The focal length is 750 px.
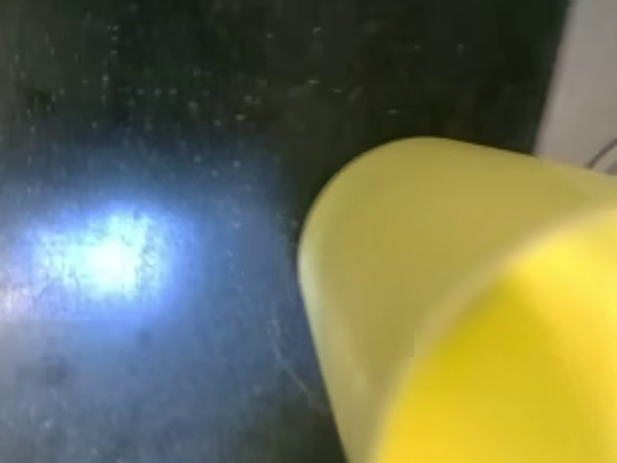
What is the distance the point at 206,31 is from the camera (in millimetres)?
163

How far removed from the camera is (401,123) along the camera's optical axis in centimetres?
18.5

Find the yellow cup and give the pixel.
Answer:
(592,367)

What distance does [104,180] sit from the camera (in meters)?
0.166

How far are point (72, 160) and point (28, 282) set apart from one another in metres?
0.030

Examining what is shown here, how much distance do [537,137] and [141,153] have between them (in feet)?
0.338

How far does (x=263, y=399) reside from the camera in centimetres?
19.6

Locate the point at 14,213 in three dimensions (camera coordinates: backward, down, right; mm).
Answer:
(-162, -4, -66)

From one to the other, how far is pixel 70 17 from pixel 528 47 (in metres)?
0.112

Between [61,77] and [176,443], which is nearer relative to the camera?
[61,77]

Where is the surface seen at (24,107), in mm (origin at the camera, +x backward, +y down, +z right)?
(-156, -27, -62)

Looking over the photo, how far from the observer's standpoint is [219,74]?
0.167 metres

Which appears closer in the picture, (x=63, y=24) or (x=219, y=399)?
(x=63, y=24)

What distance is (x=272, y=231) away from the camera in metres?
0.183

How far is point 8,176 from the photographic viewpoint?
159 millimetres

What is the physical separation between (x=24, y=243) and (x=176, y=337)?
43 mm

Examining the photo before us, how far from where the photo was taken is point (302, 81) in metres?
0.174
